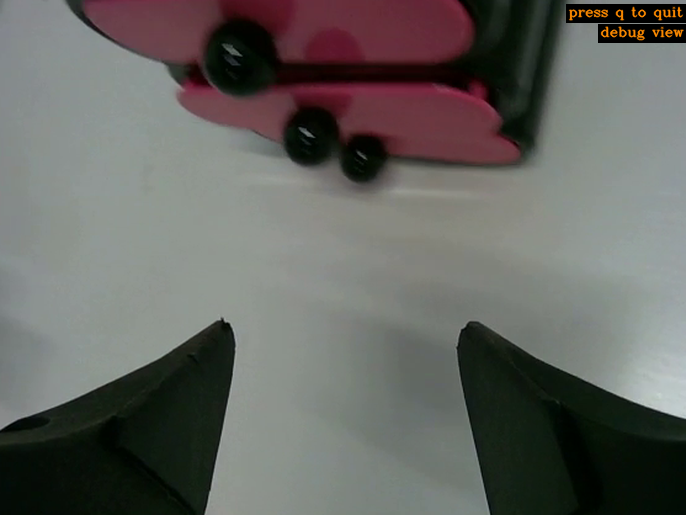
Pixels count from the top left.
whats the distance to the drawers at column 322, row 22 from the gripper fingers 109 mm
